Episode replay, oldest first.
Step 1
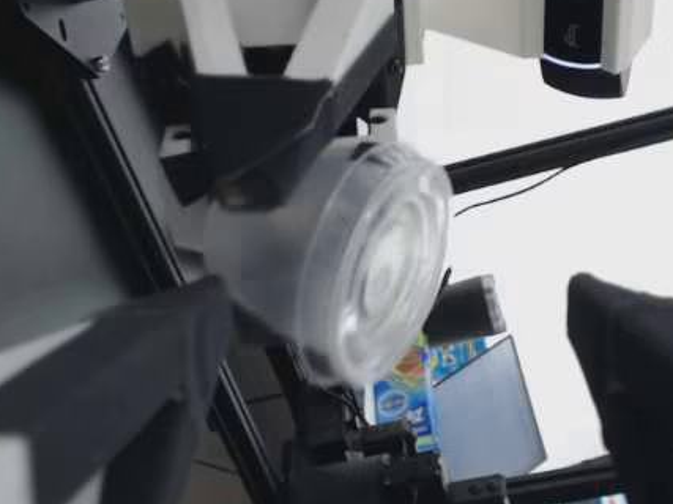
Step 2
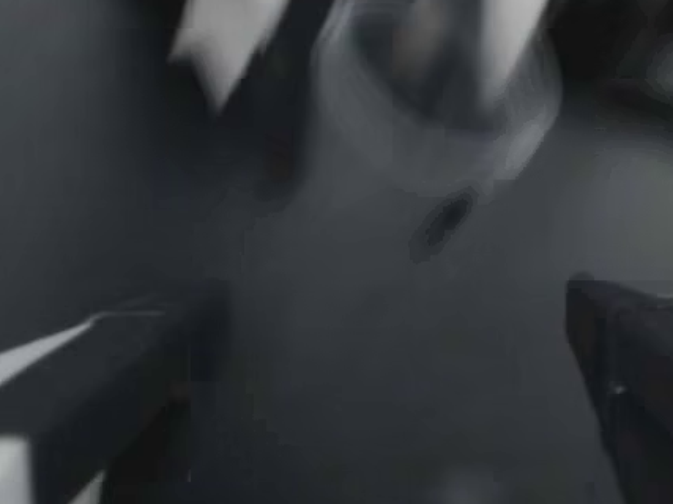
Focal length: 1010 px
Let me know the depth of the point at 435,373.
38.8 centimeters or so.
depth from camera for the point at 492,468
The depth is 36.3 centimeters.
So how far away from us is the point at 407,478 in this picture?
It's about 34.6 centimeters away.
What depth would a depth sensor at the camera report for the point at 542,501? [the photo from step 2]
Roughly 36.0 centimeters from the viewpoint.
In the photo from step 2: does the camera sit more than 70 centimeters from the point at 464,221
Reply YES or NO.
NO.
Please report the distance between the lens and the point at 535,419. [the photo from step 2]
I'd estimate 38.9 centimeters.
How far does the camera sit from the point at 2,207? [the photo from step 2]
That's 37.3 centimeters.
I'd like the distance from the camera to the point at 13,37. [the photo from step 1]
Maybe 51.0 centimeters.
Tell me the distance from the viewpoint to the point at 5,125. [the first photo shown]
Around 51.3 centimeters.
